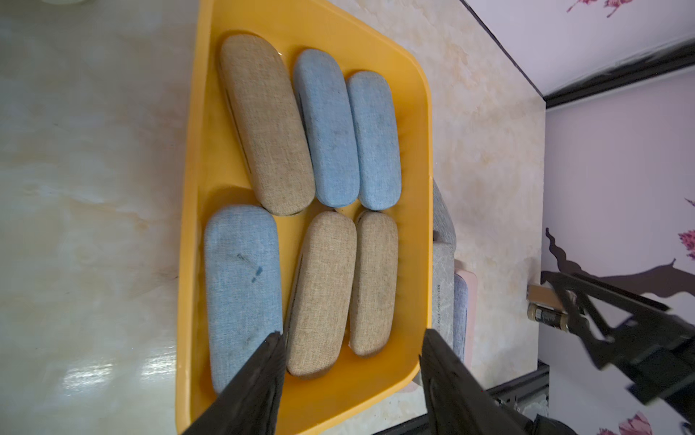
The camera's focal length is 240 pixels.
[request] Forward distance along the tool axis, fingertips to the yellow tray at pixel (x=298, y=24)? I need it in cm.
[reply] approx. 22.2 centimetres
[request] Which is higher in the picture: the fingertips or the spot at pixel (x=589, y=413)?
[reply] the fingertips
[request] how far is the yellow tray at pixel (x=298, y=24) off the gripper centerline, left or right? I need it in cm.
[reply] 4.9 centimetres to the left
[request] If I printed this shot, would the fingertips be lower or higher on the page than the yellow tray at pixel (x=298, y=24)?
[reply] lower
